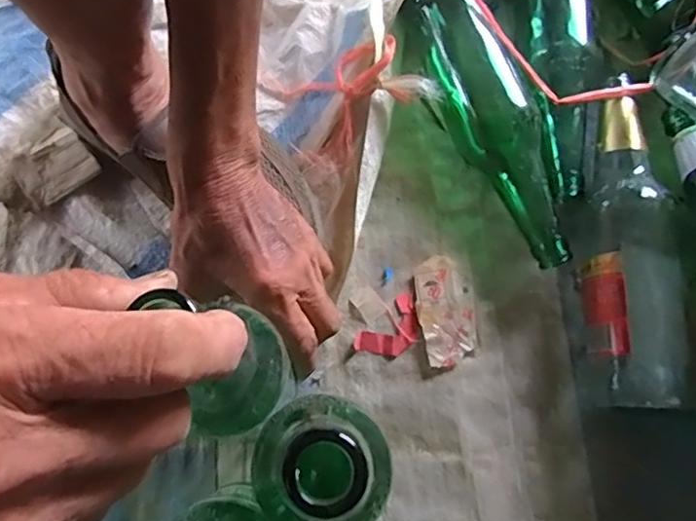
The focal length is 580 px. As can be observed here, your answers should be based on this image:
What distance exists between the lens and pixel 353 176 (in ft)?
1.578

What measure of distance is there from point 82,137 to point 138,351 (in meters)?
0.397

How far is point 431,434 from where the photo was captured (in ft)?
1.417

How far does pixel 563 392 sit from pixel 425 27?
0.322 m

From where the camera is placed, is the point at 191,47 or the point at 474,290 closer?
the point at 191,47

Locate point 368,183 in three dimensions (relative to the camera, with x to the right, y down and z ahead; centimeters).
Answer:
(1.6, -6.1, 46.1)

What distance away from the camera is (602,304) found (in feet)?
1.391

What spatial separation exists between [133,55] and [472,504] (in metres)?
0.380

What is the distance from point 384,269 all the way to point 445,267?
4.8cm

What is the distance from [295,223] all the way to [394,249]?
109 millimetres

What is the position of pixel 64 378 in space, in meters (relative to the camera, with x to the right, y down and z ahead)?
(-0.070, 0.029, 0.141)

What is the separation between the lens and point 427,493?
0.421 metres

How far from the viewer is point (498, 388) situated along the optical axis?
0.450 metres

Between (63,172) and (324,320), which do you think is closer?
(324,320)

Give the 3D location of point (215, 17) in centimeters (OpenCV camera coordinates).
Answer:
(-6.9, -12.8, 29.9)

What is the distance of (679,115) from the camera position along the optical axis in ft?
1.537

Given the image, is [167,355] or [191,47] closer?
[167,355]

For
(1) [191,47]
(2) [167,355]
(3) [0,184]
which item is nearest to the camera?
(2) [167,355]

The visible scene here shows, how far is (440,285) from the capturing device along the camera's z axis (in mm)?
459

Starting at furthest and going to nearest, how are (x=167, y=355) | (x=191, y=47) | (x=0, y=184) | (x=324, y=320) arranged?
1. (x=0, y=184)
2. (x=324, y=320)
3. (x=191, y=47)
4. (x=167, y=355)

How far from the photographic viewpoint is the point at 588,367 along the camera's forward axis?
1.518 feet

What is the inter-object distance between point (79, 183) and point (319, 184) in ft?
0.661

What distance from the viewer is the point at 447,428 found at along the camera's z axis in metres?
0.431
